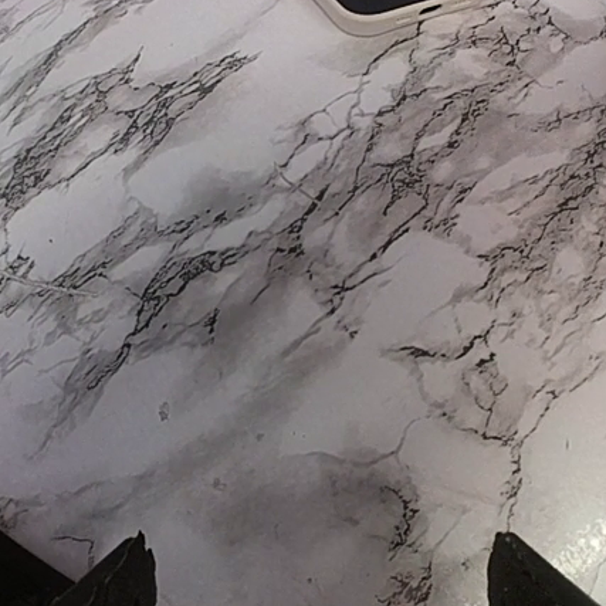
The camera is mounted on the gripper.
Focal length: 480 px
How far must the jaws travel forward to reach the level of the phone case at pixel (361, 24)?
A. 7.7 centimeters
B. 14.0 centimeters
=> B.
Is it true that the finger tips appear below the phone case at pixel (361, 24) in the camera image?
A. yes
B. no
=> A.
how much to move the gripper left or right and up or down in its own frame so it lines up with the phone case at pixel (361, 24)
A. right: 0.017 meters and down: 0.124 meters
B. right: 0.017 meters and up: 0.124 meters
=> B.
